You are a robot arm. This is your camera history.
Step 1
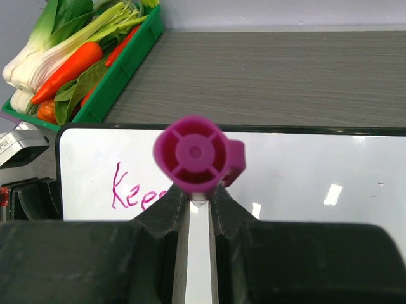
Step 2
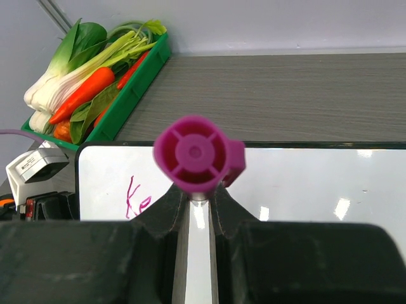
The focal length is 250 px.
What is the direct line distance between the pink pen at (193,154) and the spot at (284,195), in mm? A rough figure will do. 169
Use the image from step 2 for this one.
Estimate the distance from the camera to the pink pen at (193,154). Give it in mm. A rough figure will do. 61
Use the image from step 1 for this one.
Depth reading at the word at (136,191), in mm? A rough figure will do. 241
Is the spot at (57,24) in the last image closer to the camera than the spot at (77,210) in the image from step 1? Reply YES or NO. NO
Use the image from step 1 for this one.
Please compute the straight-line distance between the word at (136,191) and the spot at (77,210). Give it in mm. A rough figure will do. 84
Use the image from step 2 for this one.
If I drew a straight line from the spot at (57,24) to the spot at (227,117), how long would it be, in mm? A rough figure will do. 606
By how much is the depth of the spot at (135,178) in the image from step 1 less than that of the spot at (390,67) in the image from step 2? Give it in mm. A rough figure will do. 194
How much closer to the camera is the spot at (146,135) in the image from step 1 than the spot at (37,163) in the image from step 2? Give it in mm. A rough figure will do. 54
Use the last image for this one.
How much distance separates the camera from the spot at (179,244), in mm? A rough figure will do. 70
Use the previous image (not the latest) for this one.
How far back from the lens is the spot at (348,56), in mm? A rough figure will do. 425
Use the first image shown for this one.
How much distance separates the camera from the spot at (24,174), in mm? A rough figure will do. 289
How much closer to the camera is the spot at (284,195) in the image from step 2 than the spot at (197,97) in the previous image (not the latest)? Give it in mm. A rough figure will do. 271
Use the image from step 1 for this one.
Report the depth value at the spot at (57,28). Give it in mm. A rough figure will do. 494
